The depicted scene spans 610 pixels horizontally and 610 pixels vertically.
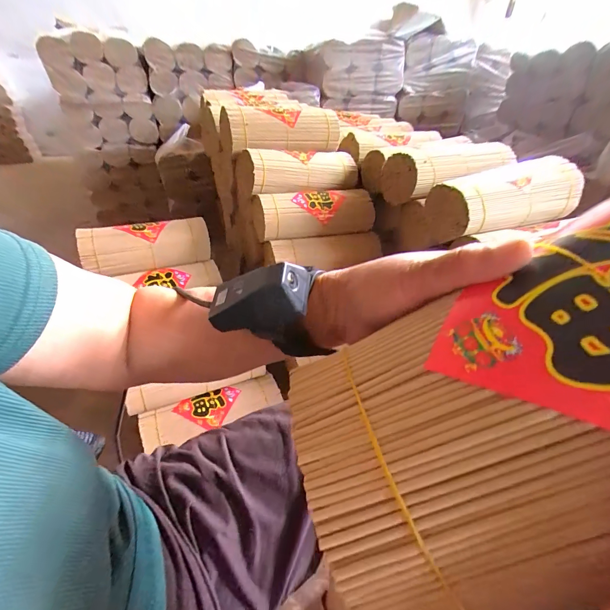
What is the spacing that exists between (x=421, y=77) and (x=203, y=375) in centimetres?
205.3

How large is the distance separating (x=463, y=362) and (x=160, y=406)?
756 mm

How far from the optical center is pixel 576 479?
114 mm

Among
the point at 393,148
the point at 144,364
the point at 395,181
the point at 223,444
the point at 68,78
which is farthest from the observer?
the point at 68,78

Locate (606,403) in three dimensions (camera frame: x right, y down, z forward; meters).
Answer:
(0.105, 0.034, 0.114)

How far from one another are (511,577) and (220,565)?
246 millimetres

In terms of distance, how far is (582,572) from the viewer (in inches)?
4.45

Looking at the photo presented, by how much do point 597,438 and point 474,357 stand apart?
0.151 ft

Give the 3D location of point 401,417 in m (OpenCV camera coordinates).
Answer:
(0.043, 0.050, 0.146)

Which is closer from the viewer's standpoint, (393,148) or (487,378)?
(487,378)

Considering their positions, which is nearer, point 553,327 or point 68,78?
point 553,327

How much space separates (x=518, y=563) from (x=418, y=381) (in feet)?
0.23

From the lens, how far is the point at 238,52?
1572 mm

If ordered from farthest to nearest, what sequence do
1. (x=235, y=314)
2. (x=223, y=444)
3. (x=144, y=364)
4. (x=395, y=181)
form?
(x=395, y=181)
(x=223, y=444)
(x=144, y=364)
(x=235, y=314)

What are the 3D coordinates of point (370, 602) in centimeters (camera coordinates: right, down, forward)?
(2.6, 11.6, 12.9)

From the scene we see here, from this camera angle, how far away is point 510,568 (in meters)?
0.12

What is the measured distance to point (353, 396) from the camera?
164mm

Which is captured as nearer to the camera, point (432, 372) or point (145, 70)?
point (432, 372)

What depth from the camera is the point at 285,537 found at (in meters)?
0.30

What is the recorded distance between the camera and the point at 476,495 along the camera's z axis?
12.3cm

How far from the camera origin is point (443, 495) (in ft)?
0.41

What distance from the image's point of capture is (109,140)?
167.3 centimetres

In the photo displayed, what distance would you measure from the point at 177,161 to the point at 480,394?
1.80m
